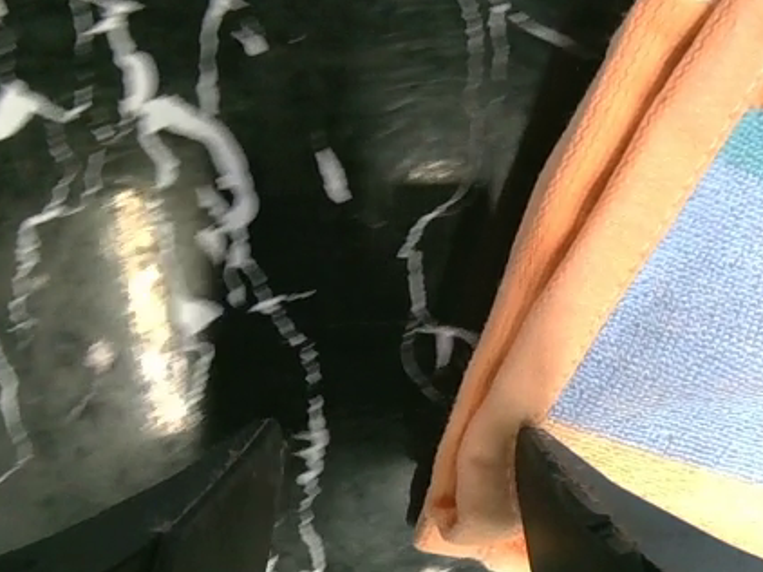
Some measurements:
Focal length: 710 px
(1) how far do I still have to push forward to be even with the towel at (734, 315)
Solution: 1.8cm ahead.
